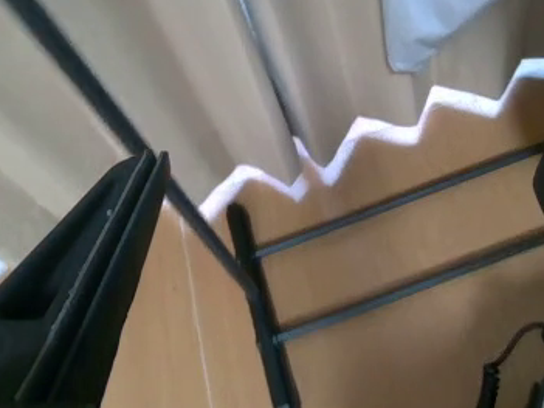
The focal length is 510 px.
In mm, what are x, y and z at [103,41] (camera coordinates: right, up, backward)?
(-207, 202, -638)

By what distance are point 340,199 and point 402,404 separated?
1.171ft

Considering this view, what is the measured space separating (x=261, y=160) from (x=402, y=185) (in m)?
0.256

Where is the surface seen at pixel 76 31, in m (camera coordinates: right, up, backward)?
(-0.231, 0.206, -0.617)

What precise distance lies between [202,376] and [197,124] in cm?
40.8

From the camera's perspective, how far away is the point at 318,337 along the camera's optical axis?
0.823 metres

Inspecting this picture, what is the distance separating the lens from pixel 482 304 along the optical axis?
76.9 centimetres

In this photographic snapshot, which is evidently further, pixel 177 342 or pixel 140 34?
pixel 177 342

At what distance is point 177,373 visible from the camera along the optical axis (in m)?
0.865

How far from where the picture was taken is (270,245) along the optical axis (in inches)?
35.88

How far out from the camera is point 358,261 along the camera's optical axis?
854mm

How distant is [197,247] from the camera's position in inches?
38.11

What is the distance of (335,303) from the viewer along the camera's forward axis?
0.836 meters

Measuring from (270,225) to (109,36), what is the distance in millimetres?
433

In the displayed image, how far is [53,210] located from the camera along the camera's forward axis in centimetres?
89.6

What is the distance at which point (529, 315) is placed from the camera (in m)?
0.741

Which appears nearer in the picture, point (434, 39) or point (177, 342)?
point (434, 39)

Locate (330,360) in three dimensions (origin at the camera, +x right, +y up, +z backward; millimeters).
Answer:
(95, -246, -800)

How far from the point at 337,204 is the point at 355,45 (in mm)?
300

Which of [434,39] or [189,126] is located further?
[189,126]

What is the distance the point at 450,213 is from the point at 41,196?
2.231 ft
